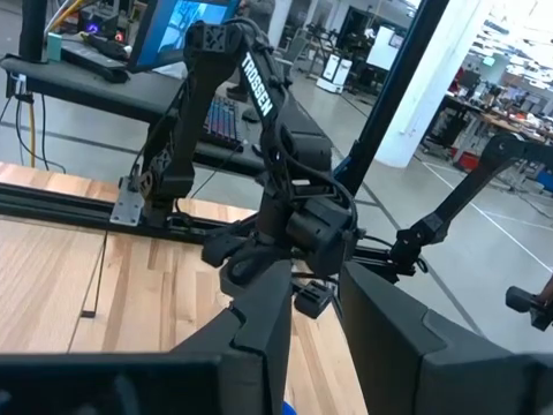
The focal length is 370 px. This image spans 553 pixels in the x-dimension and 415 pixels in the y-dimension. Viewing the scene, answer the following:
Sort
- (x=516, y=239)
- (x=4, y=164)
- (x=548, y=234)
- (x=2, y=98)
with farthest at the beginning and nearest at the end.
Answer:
(x=548, y=234), (x=516, y=239), (x=2, y=98), (x=4, y=164)

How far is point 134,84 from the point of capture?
1054 mm

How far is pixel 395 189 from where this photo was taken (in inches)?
156.96

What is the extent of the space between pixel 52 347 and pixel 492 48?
561.4 centimetres

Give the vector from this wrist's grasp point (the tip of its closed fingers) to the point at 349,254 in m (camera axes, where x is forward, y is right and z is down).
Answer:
(0.322, 0.073, 0.034)

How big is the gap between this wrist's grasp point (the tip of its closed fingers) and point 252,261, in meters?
0.35

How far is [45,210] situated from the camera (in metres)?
0.68

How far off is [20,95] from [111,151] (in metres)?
1.72

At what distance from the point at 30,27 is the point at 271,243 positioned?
83.6cm

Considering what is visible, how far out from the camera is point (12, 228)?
0.44 meters

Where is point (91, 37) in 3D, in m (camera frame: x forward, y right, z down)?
(1.148, -0.566, -0.520)

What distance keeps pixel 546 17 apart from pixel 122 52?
5321 millimetres

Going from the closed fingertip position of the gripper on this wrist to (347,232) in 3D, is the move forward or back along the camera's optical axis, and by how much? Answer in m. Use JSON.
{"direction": "forward", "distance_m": 0.293}

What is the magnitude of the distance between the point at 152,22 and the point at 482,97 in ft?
16.34

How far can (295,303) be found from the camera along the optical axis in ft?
1.52

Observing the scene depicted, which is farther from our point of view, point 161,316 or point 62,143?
point 62,143

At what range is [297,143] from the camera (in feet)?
1.38

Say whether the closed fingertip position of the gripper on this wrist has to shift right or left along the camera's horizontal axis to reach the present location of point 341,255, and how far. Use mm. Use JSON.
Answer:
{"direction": "right", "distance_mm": 61}

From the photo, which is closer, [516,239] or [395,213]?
[395,213]

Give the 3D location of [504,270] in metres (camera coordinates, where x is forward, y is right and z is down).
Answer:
(3.168, 1.970, 0.545)

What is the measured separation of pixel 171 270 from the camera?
0.68m

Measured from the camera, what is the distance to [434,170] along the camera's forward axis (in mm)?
5089

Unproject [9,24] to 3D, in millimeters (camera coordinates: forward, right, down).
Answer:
(4160, -2951, -2019)

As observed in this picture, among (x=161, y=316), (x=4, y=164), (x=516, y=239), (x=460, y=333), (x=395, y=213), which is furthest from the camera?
(x=516, y=239)

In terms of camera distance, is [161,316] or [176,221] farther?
[176,221]

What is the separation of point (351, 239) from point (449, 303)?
7.769 ft

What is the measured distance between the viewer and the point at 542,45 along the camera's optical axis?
4521 mm
